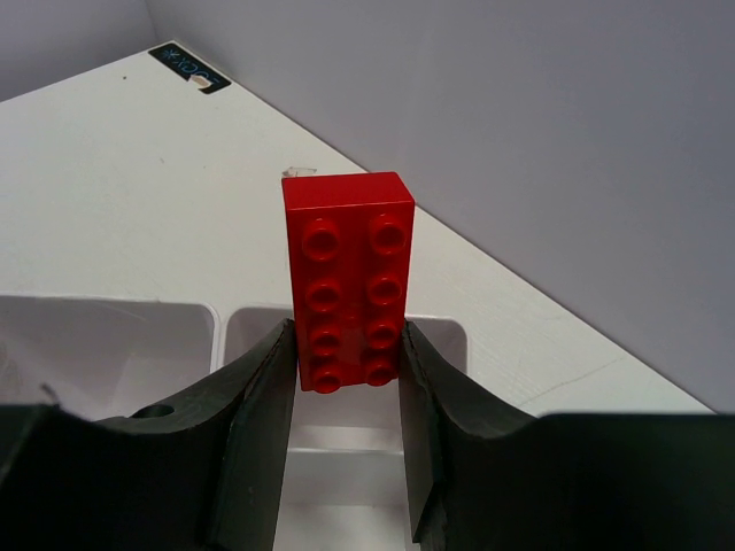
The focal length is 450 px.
Input: Give me the depth of the spot at pixel (465, 502). Measure in inches.
Output: About 2.4 inches.
Input: i need the depth for the spot at pixel (330, 168)
Measure in inches.
Output: About 16.6 inches.
Input: Checking: how far is the spot at pixel (478, 188) from my camera right now? Measure in inches.
Output: About 13.8 inches.
Input: The spot at pixel (330, 168) and the spot at pixel (361, 122): distance? Measure in inches.
Output: About 2.0 inches.
Input: The spot at pixel (334, 491) is how far from the camera? Measure in inches.
Output: About 8.7 inches.
